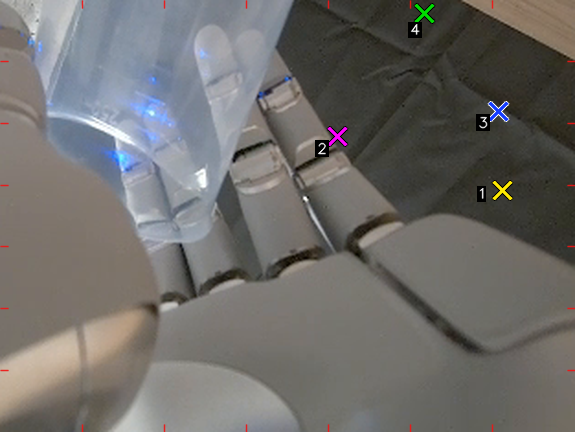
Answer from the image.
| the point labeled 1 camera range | 0.557 meters |
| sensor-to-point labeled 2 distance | 0.625 meters |
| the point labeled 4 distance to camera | 0.586 meters |
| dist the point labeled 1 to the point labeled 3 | 0.084 meters |
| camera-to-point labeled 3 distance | 0.559 meters |
